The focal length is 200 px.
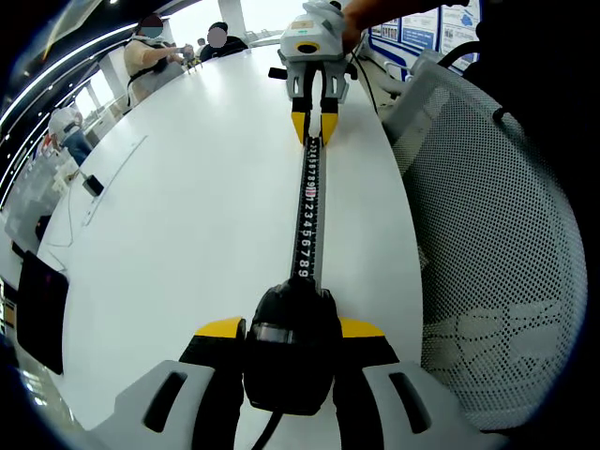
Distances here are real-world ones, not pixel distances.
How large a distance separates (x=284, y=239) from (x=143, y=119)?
0.789m

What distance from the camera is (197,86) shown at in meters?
0.599

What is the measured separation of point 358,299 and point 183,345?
0.180 m

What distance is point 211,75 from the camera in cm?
68.4

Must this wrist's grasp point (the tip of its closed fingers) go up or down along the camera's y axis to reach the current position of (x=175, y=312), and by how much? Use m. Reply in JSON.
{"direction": "down", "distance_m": 0.032}

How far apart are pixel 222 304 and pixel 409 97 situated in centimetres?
39.1

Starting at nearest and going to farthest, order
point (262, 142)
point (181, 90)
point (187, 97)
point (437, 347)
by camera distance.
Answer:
point (437, 347)
point (262, 142)
point (187, 97)
point (181, 90)

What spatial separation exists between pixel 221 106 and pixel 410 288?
534 millimetres

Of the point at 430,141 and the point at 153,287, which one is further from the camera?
the point at 430,141

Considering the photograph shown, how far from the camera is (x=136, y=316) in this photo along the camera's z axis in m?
0.164

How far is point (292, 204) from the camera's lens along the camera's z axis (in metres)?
0.226

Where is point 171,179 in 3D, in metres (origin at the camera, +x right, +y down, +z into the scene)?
(-0.207, -0.079, 0.277)

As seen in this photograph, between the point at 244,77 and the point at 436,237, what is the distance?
0.751 m

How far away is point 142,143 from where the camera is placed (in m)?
0.385

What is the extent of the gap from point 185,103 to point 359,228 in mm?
666

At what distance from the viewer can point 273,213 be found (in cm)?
22.2

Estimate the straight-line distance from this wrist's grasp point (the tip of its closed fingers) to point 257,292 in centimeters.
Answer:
7.4

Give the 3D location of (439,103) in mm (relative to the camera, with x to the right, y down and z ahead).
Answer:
(211, -181, 189)

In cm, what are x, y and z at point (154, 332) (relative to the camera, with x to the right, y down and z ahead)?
(-15.7, 11.7, 15.5)

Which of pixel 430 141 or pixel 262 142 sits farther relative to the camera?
pixel 262 142

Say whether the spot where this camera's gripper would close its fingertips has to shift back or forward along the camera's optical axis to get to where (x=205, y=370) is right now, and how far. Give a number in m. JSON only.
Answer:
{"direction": "back", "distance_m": 0.061}

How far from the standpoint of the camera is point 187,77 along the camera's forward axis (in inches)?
32.06

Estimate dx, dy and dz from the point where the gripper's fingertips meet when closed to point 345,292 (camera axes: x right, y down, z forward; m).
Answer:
(0.043, 0.002, 0.056)

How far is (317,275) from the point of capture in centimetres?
17.9

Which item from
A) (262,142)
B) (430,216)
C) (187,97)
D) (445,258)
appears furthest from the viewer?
(187,97)

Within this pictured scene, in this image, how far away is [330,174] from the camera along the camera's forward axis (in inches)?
9.70

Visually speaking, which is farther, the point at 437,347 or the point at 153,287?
the point at 153,287
